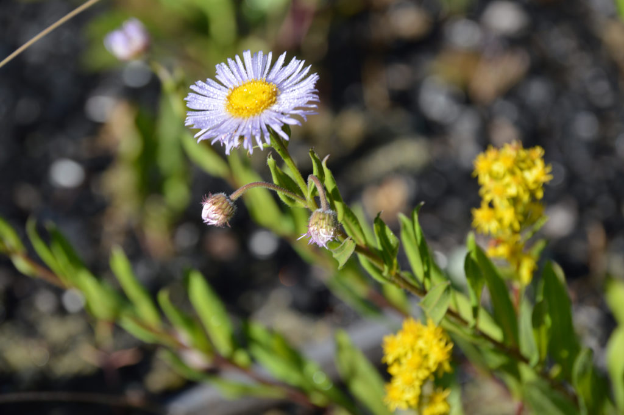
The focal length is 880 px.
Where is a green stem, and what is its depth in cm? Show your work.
Location: (464, 321)
Opposite edges: (357, 248), (577, 402)
Size in the image = sqrt((577 - 357)**2 + (402 - 248)**2) = 269 px
Actual size ~ 6.6 cm
Distance from the camera = focal length * actual size / size in the image = 880 * 6.6 / 269 = 21.6 cm
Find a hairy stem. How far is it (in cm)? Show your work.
Location: (290, 166)
Opposite edges: (271, 131), (315, 209)
Size in the image = sqrt((315 - 271)**2 + (209 - 131)**2) = 90 px
Actual size ~ 1.9 cm
Distance from the camera = focal length * actual size / size in the image = 880 * 1.9 / 90 = 18.6 cm
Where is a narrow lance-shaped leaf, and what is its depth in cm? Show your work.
Location: (560, 319)
Opposite edges: (549, 262), (568, 379)
Size in the image = sqrt((568 - 549)**2 + (379 - 262)**2) = 119 px
Actual size ~ 3.2 cm
Distance from the camera = focal length * actual size / size in the image = 880 * 3.2 / 119 = 23.7 cm
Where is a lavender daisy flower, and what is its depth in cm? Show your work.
Location: (251, 100)
Opposite edges: (185, 123), (317, 78)
Size in the image = sqrt((317 - 185)**2 + (123 - 78)**2) = 139 px
Actual size ~ 3.1 cm
Distance from the camera = focal length * actual size / size in the image = 880 * 3.1 / 139 = 19.6 cm
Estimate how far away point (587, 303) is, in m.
0.344
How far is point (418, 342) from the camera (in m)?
0.218
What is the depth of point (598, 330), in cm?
33.1
